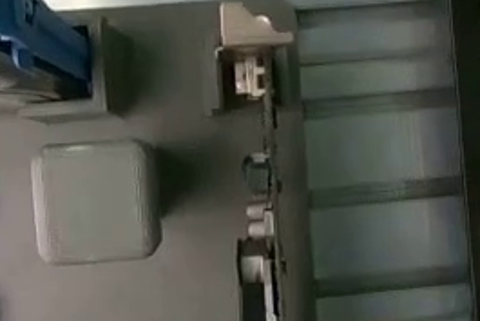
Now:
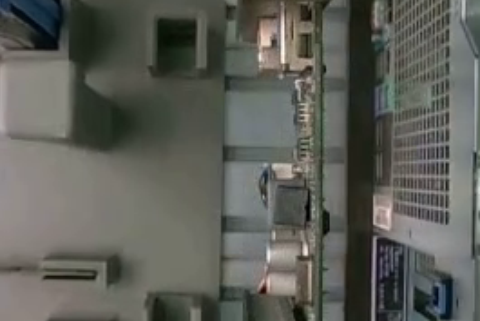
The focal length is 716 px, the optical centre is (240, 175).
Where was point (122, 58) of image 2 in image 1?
[173, 95]
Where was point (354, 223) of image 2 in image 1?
out of view
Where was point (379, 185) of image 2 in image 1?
out of view
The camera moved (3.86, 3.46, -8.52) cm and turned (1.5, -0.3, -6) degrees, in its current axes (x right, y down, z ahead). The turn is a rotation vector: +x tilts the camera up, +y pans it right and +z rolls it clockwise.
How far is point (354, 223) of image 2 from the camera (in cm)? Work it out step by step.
Same point in image 1: out of view, so can't triangulate
Depth by eye ~ 38.9 cm
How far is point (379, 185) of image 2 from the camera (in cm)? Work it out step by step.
Same point in image 1: out of view, so can't triangulate
Depth by eye ~ 37.2 cm
